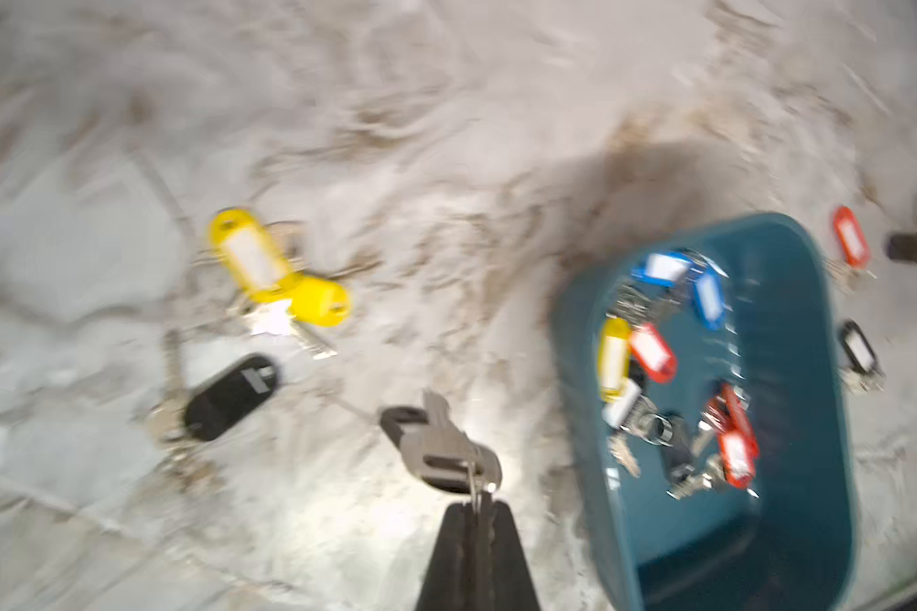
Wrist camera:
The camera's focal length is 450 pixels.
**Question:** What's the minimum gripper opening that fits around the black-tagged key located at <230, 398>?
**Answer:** 2.4 cm

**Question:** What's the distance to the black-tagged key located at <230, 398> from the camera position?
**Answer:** 22.4 cm

